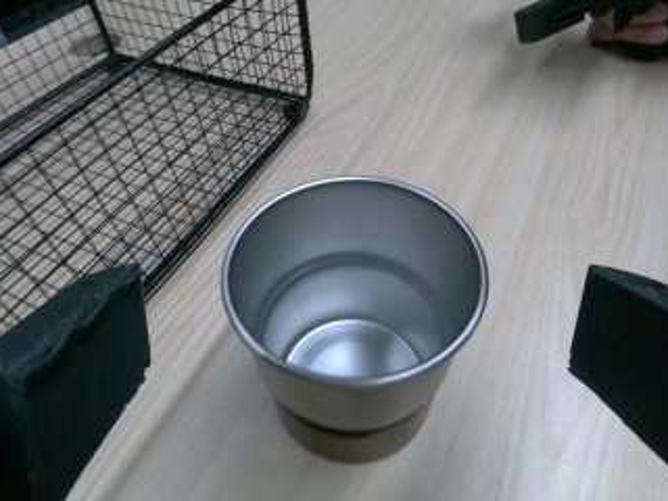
What distance is the cup at (358,303) from the camera at?
Around 8.1 inches
Are the camera and the spot at (299,230) more than 20 inches apart? Yes or no?
No
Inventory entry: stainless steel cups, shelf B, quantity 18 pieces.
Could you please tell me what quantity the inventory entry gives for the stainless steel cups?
18 pieces.
How far away from the viewer does the spot at (272,232) sit?
Around 6.4 inches
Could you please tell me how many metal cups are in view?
There is one metal cup in view.
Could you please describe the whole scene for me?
A silver metal cup with a brown base stands empty on a light wood-grain surface, between two dark gripper jaws. A black wire mesh basket sits at the upper left, and a dark object with part of a hand is visible at the upper right.
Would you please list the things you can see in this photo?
I can see a metal cup, a black wire basket, dark gripper jaws, a dark object with part of a hand, and a wood-grain surface.
